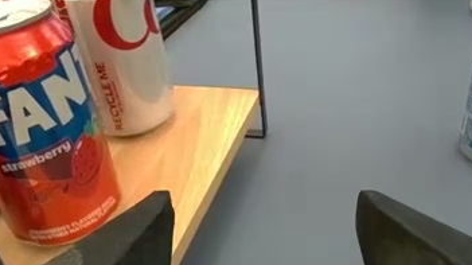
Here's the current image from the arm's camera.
**Would a block dropped immediately to the image-left of the white can at pixel <113, 43> crowd the space between the white can at pixel <113, 43> and the red can at pixel <31, 121>?**
Yes

**If a robot sorting these two by position mixed up its rule and ordered them right-to-left instead of left-to-right, which comes first, the red can at pixel <31, 121> or the white can at pixel <113, 43>?**
The white can

**In top-left-origin pixel coordinates, would checking whether the y of the white can at pixel <113, 43> is below the y of the red can at pixel <31, 121> numerically return true?**
Yes

